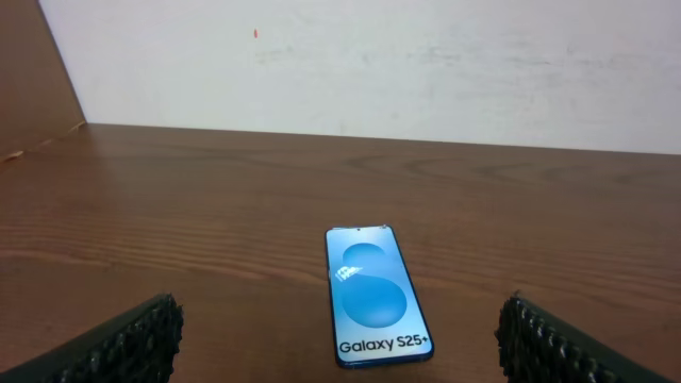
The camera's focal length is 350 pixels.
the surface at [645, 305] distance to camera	307 millimeters
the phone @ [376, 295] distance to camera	304 millimeters
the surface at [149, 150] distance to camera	565 millimeters
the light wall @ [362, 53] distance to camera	553 millimeters
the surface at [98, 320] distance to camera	288 millimeters
